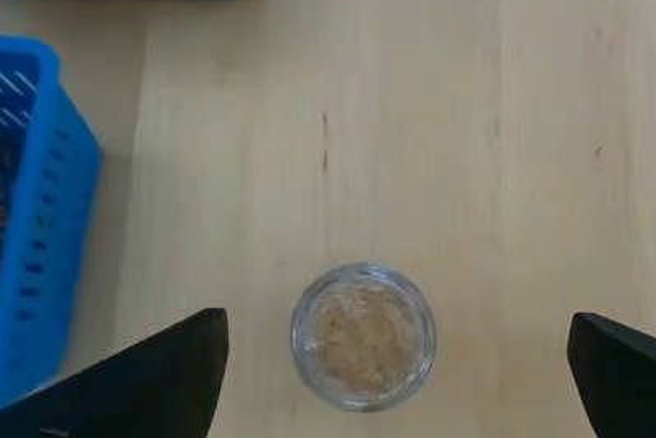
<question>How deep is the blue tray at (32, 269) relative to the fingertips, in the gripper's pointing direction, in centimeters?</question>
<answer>4.8 centimetres</answer>
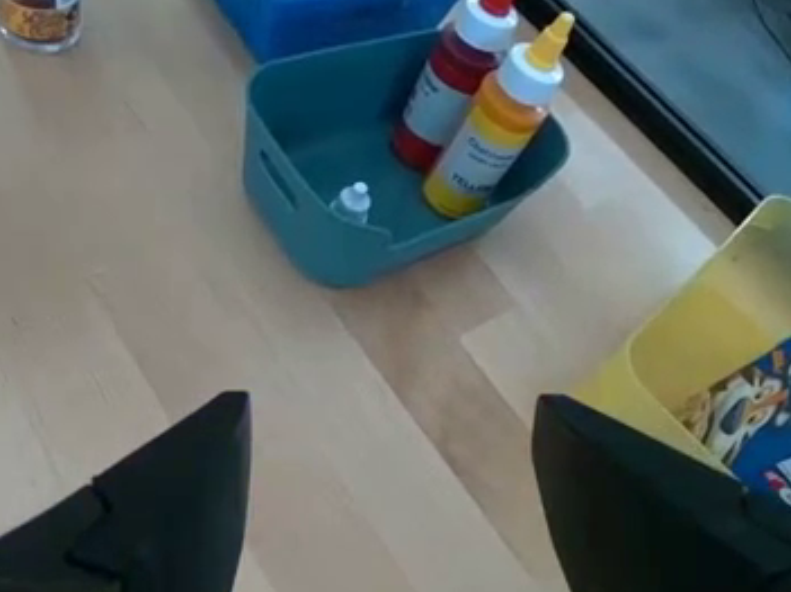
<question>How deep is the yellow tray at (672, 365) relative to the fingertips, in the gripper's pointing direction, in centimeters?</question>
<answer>25.6 centimetres</answer>
